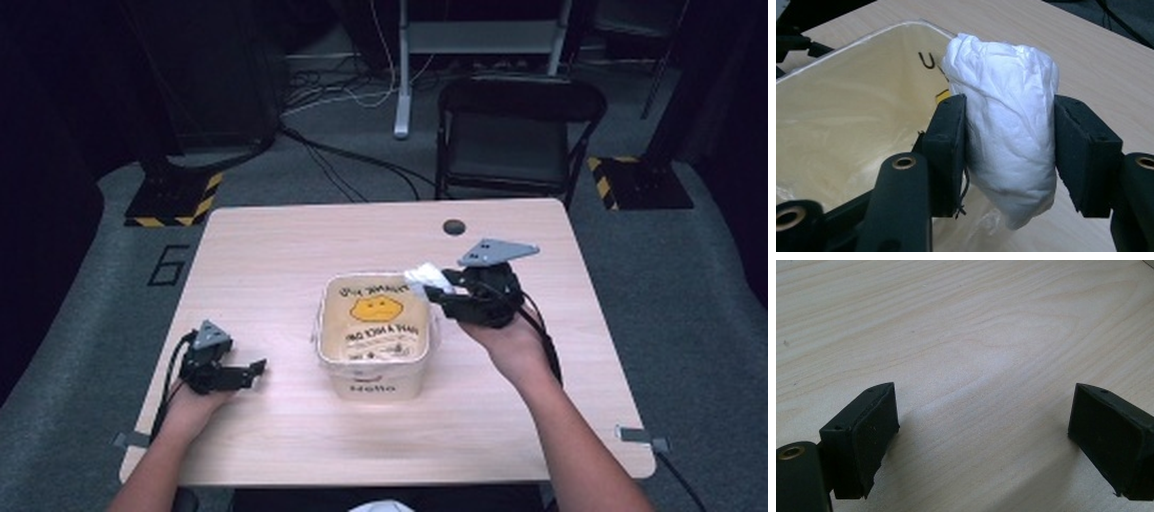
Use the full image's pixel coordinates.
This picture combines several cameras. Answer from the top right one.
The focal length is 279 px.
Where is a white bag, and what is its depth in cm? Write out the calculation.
Pixel: (1004, 120)
Opposite edges: (993, 42), (1037, 214)
Size in the image = sqrt((1037 - 993)^2 + (214 - 42)^2) = 178 px
Real size ≈ 6.4 cm
Distance from the camera = focal length * real size / size in the image = 279 * 6.4 / 178 = 10.0 cm
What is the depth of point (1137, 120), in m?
0.348
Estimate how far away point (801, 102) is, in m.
0.217
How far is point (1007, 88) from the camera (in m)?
0.095
